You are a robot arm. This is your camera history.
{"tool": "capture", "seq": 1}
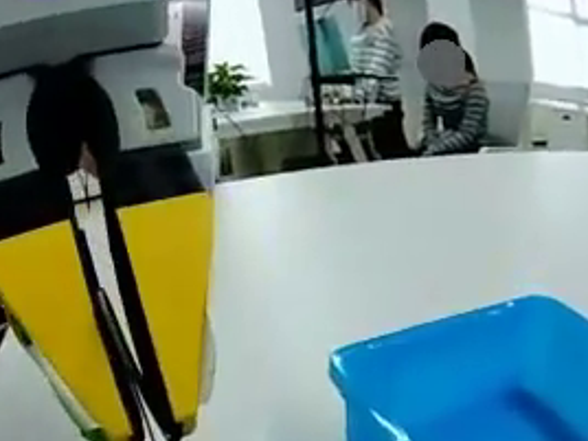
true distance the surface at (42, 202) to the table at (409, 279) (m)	0.300
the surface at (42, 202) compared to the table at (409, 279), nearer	surface at (42, 202)
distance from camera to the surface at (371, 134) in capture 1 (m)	2.477
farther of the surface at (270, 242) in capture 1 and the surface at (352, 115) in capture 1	surface at (352, 115) in capture 1
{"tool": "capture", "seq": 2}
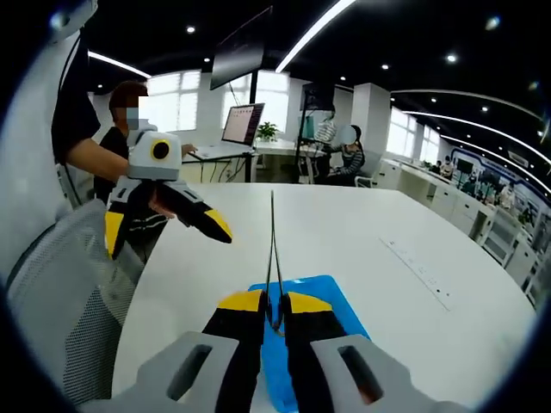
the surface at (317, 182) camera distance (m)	2.446
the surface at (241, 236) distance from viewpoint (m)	0.410
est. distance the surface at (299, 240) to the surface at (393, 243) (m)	0.275
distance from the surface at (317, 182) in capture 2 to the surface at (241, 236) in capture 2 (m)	2.179
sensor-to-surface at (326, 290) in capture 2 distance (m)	0.244
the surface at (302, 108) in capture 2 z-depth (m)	1.813
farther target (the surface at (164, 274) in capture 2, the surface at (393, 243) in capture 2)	surface at (393, 243) in capture 2
